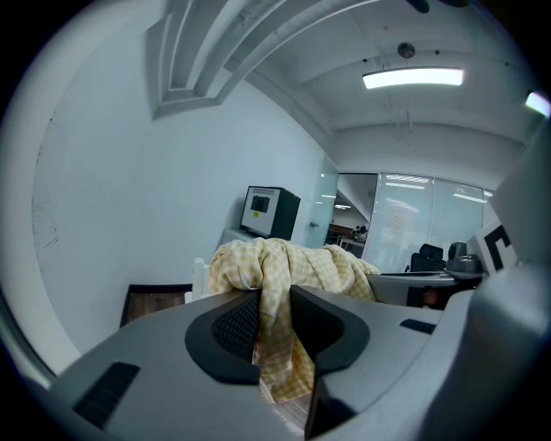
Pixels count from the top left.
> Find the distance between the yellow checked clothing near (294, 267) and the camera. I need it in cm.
Roughly 11.9 centimetres from the viewpoint.
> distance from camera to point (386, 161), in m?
It's about 1.904 metres away.
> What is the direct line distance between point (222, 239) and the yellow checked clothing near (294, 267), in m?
They're about 1.361 metres apart.
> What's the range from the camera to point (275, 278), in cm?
It's 10.6 centimetres away.
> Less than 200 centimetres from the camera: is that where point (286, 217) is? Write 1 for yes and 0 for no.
1
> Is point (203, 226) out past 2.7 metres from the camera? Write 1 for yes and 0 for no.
0
